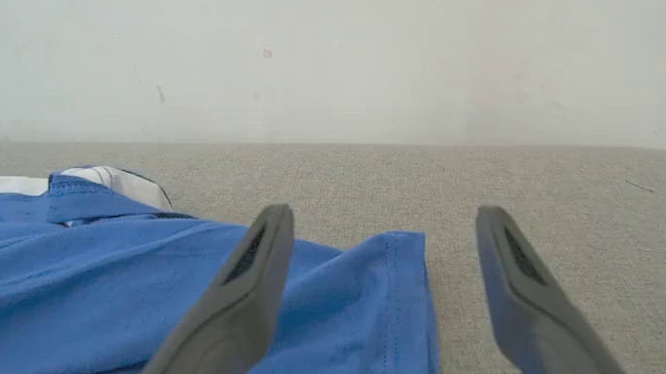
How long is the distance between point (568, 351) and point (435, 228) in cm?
23.5

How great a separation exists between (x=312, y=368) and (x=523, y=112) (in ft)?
1.332

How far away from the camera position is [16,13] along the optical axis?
20.25 inches

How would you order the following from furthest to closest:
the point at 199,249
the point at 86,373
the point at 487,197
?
the point at 487,197 > the point at 199,249 > the point at 86,373

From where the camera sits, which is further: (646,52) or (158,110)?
(158,110)

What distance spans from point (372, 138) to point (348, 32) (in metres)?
0.124

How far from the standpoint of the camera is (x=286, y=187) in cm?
35.2

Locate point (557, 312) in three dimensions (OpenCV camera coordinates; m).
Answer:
(0.036, 0.020, 0.075)

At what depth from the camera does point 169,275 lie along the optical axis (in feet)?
0.706

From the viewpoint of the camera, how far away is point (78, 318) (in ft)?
0.674

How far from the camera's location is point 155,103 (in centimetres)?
55.6

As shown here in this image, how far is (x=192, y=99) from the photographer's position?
548 millimetres

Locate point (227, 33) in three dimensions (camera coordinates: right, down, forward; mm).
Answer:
(-108, -157, 500)

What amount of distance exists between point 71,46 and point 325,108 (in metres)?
0.273

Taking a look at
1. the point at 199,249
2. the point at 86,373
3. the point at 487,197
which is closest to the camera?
the point at 86,373

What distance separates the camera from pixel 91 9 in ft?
1.649

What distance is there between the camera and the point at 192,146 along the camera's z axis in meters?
0.433

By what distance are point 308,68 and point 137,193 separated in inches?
10.71

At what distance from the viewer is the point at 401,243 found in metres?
0.249

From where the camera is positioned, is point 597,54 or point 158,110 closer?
point 597,54

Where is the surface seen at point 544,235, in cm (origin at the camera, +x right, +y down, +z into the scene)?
(13.2, 3.1, 29.5)

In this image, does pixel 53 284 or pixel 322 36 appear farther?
pixel 322 36

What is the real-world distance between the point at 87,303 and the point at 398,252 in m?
0.137
